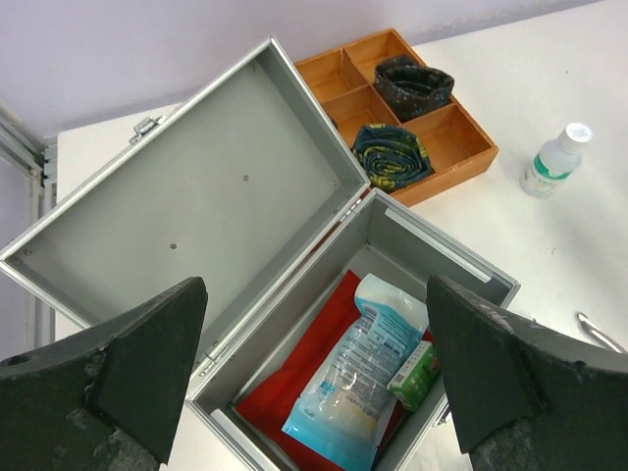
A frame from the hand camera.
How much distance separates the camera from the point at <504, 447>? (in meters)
About 0.087 m.
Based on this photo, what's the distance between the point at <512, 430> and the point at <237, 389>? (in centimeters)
~35.1 cm
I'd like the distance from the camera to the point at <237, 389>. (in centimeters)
Close to 39.0 cm.
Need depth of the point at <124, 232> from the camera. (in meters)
Estimated at 0.292 m.
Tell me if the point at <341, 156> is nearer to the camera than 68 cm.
Yep
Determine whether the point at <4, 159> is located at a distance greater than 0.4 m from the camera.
Yep
